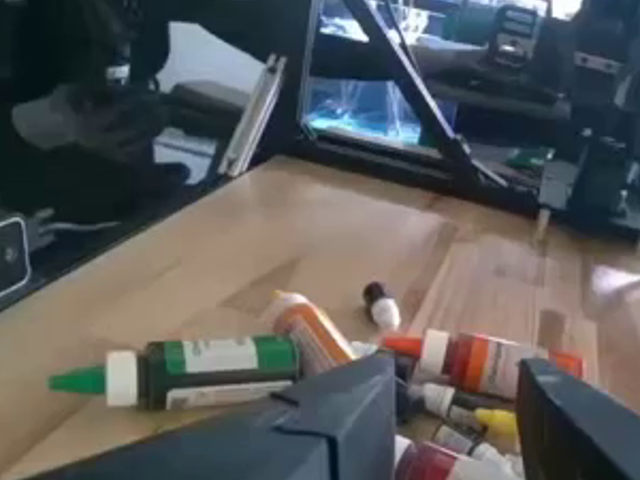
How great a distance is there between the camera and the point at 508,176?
785 millimetres

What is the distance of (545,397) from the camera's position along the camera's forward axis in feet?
0.281

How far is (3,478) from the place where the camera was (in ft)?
1.018

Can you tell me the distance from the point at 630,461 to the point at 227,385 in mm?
304

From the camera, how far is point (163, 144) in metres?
0.806

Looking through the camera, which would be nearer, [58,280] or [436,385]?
[436,385]

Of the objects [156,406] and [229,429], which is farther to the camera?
[156,406]

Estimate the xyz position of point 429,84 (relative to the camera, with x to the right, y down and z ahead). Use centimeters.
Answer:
(12.7, -17.7, 78.5)

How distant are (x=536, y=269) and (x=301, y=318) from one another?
0.920 ft

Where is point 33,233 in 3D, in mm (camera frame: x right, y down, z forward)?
(-179, -3, 460)

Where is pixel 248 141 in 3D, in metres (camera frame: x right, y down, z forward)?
(-0.070, -0.100, 0.728)

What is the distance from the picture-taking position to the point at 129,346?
41.4 centimetres

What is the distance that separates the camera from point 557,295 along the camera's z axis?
553mm

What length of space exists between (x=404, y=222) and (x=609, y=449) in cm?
59.2

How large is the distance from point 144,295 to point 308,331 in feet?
0.432

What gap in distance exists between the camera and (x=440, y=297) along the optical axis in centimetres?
52.5

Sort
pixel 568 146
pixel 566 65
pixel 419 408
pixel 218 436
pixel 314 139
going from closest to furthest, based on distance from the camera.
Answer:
1. pixel 218 436
2. pixel 419 408
3. pixel 566 65
4. pixel 568 146
5. pixel 314 139

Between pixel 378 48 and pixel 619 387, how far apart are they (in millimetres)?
443

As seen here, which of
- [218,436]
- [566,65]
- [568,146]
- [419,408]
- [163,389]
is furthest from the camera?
[568,146]

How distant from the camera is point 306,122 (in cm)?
79.6

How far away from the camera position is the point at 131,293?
46.8cm

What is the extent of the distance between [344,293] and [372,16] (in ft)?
1.152

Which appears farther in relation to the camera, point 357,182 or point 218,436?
point 357,182
